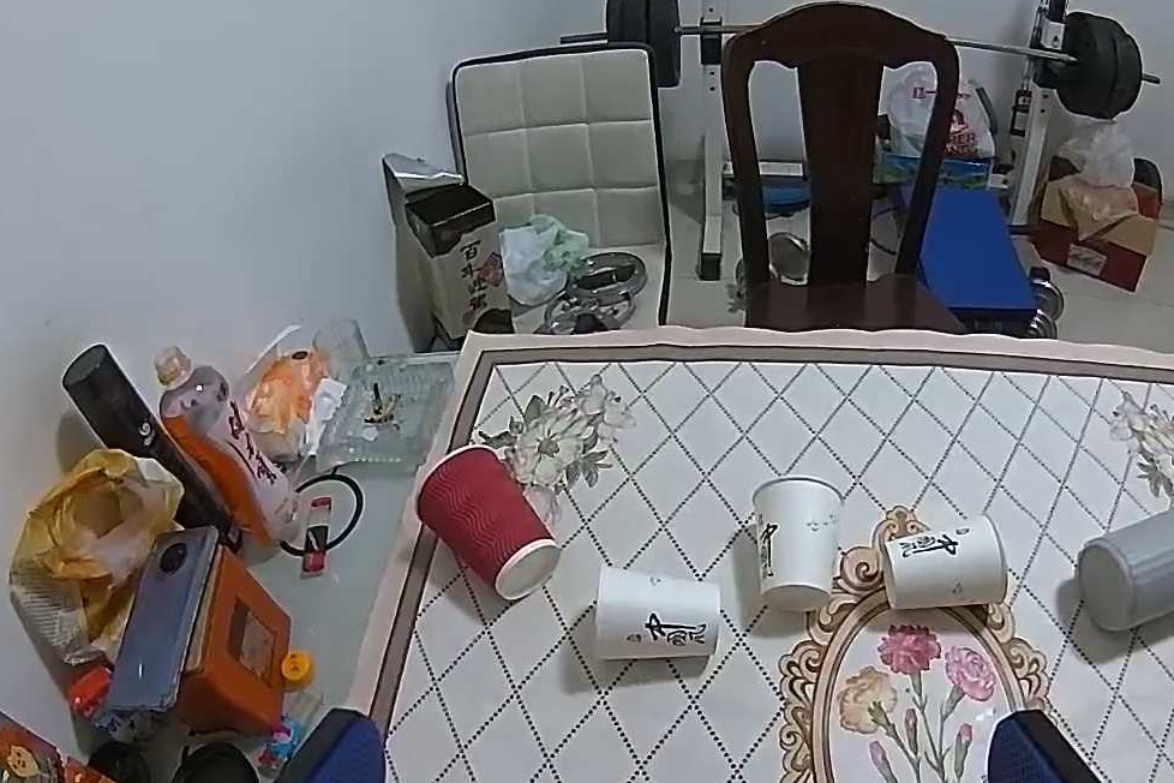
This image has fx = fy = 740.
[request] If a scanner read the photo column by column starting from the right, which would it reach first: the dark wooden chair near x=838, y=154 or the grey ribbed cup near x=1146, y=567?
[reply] The grey ribbed cup.
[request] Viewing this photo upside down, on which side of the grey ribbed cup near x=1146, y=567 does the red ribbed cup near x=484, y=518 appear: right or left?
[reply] Right.
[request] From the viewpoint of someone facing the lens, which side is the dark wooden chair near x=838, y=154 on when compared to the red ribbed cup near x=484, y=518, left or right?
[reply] Left.
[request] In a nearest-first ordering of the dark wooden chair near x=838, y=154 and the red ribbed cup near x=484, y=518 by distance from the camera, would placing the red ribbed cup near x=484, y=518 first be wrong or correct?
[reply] Correct.
